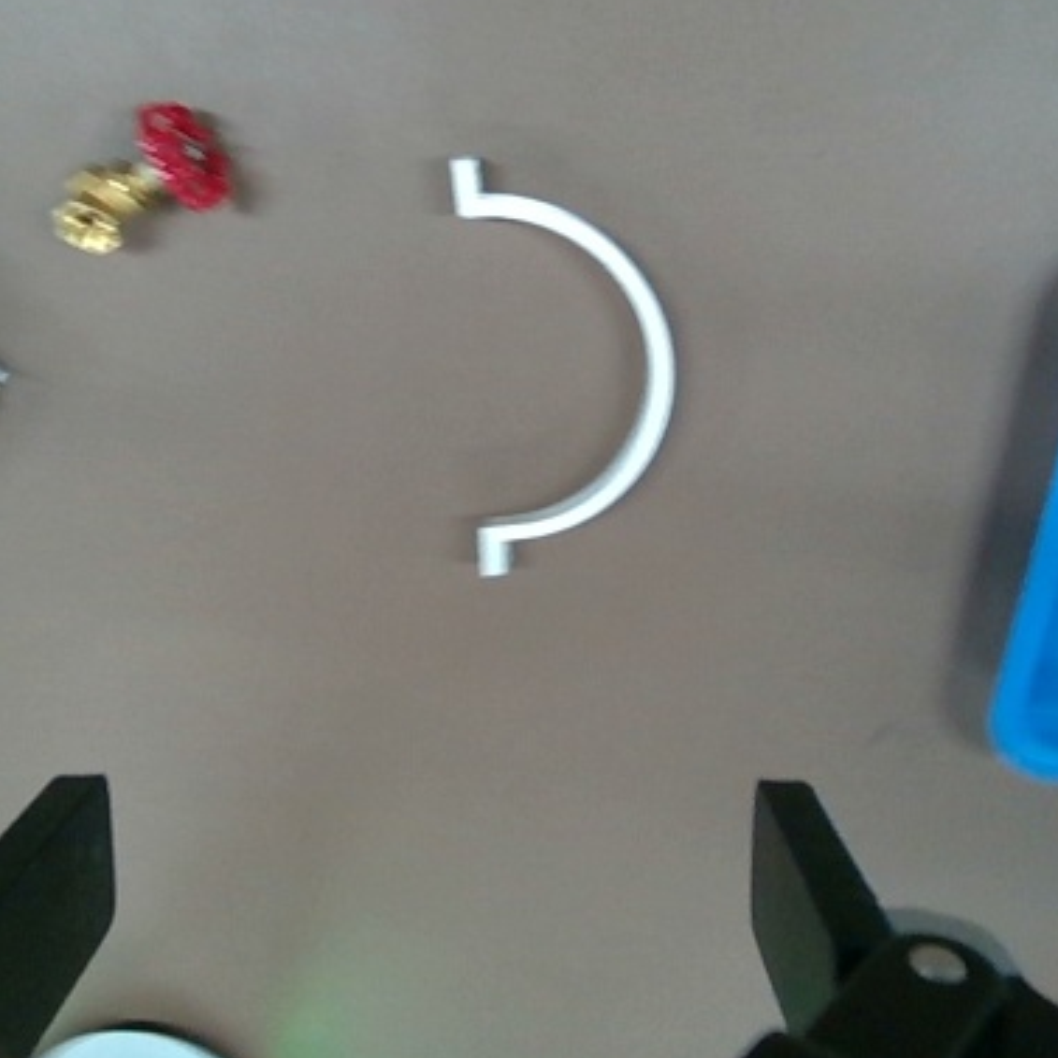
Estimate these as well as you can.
1. How much is the width of the red valve located at x=175, y=141?
About 0.049 metres.
2. Distance between the white curved bracket located at x=475, y=203 and the red valve located at x=175, y=141 please
About 0.132 metres.
